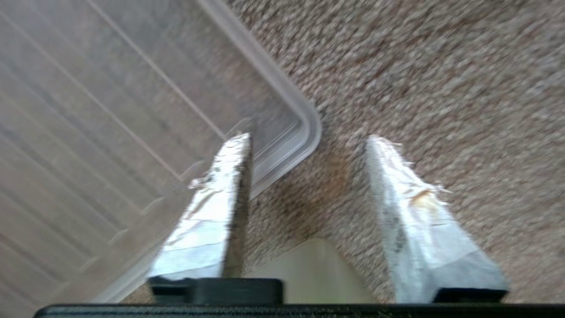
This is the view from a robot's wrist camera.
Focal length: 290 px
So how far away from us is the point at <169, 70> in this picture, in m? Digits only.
0.13
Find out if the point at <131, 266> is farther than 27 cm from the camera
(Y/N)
N.
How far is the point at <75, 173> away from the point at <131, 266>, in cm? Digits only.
7
